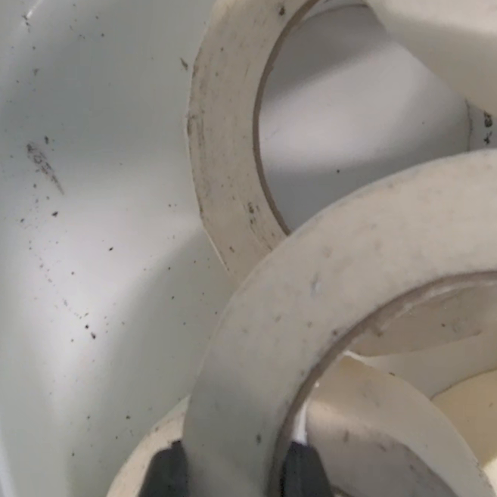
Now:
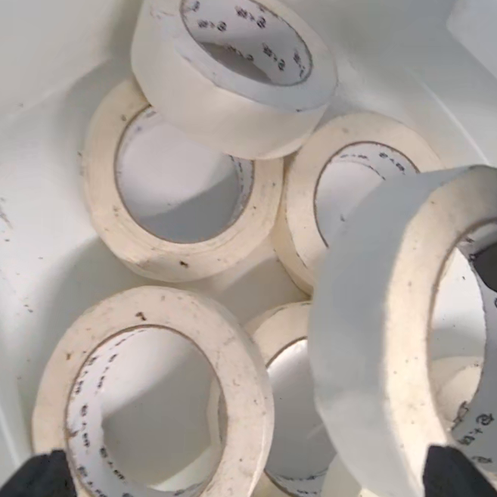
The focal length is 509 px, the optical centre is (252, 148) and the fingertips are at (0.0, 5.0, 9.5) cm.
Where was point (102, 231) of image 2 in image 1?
[222, 249]
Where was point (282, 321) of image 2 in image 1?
out of view
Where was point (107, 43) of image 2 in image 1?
out of view
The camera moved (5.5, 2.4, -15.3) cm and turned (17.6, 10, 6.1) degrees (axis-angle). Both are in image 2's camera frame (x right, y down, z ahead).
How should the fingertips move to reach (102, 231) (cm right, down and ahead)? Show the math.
In image 1: (222, 249)
Lens distortion: small
Without the rotation = (222, 249) rotated by (-17.6, -10, -6.1) degrees = (143, 442)
Shift in y = 442 - 231 = 211 px
Pixels from centre = 442 - 148 = 294 px
Depth = (focal length * move down - pixels from centre * move ahead) / shift = (509 * 2.4 - 294 * (-15.3)) / 211 = (1221.6 - (-4498.2)) / 211 = 5719.8 / 211 = 27.1 cm
Right of the camera ≈ -8.0 cm
Down from the camera ≈ 4.1 cm
Offset = (right, down, depth) - fingertips = (-8.0, 4.1, 27.1) - (0.0, 5.0, 9.5) = (-8.0, -0.9, 17.6) cm
Between the fingers? no
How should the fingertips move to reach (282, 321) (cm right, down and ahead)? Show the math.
In image 1: out of view, so can't triangulate
Estimated depth ≈ 28.3 cm
Right of the camera ≈ 1.7 cm
Down from the camera ≈ 9.0 cm
Offset = (right, down, depth) - fingertips = (1.7, 9.0, 28.3) - (0.0, 5.0, 9.5) = (1.7, 4.0, 18.8) cm
Between the fingers? no
